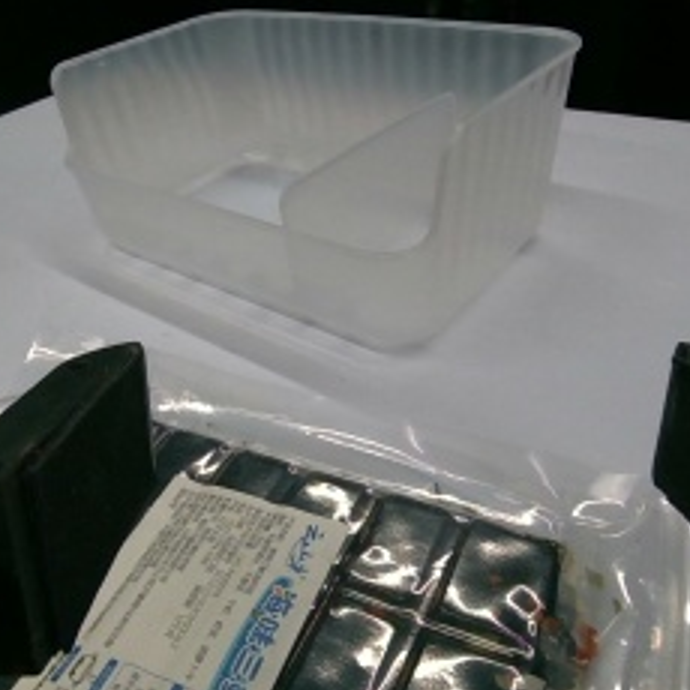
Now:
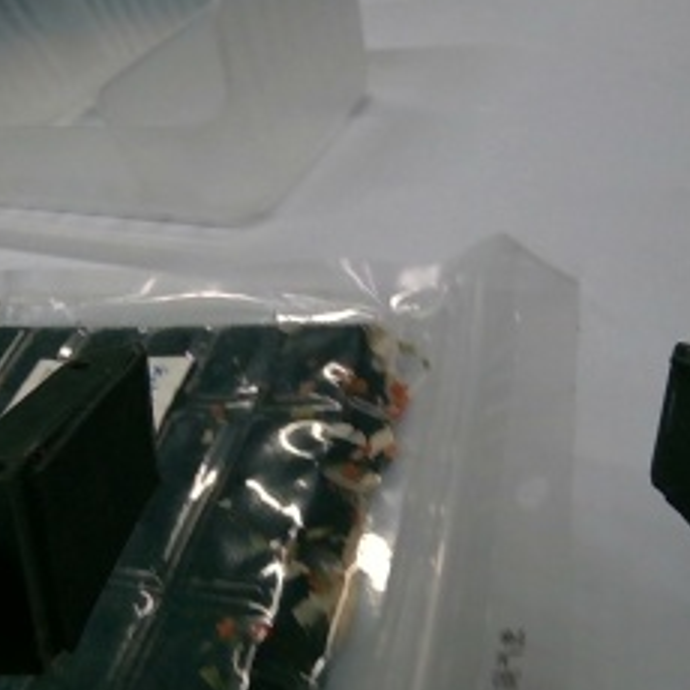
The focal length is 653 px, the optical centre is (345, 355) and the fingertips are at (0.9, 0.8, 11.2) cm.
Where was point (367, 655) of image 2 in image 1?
out of view
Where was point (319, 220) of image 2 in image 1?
[480, 371]
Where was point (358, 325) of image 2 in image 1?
[549, 543]
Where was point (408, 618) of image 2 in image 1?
out of view
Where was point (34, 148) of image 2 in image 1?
[195, 220]
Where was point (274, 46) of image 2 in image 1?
[483, 180]
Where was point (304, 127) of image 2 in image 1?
[480, 264]
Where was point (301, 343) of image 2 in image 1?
[481, 546]
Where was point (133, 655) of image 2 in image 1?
out of view
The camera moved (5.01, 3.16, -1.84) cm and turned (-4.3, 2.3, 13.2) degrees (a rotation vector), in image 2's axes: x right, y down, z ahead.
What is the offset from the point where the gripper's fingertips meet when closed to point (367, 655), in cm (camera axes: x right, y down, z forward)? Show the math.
Same point in image 1: out of view, so can't triangulate
Depth by eye: about 14.0 cm
Right of the camera = (x - centre x) * depth / focal length = (367 - 345) * 14.0 / 653 = 0.5 cm
Down from the camera = (y - centre y) * depth / focal length = (655 - 355) * 14.0 / 653 = 6.4 cm
From the fingertips = (right, down, depth) - fingertips = (0.5, 6.4, 14.0) - (0.9, 0.8, 11.2) = (-0.4, 5.6, 2.8) cm
Between the fingers? no
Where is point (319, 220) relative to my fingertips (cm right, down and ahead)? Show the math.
Same point in image 1: (480, 371)
Lens distortion: small
With the camera's turn undone = (480, 371) rotated by (4.3, -2.3, -13.2) degrees = (448, 294)
Parallax in x = 448 - 319 = 129 px
Pixels from centre = 448 - 345 = 103 px
Depth = (focal length * move right - pixels from centre * move ahead) / parallax = (653 * 5.01 - 103 * (-1.84)) / 129 = (3271.53 - (-189.52)) / 129 = 3461.05 / 129 = 26.8 cm
Right of the camera = (x - centre x) * depth / focal length = (319 - 345) * 26.8 / 653 = -1.1 cm
Down from the camera = (y - centre y) * depth / focal length = (220 - 355) * 26.8 / 653 = -5.5 cm
From the fingertips = (right, down, depth) - fingertips = (-1.1, -5.5, 26.8) - (0.9, 0.8, 11.2) = (-2.0, -6.3, 15.6) cm
Between the fingers? no
